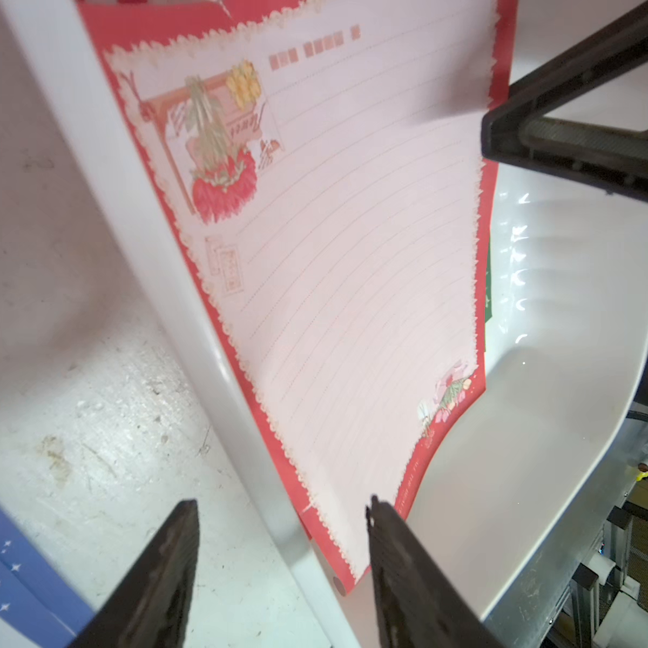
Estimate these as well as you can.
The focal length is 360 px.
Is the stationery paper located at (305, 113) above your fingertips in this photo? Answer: Yes.
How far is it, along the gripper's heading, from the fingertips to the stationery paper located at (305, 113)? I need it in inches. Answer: 2.9in forward.
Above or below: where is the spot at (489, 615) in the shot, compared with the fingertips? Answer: Below.
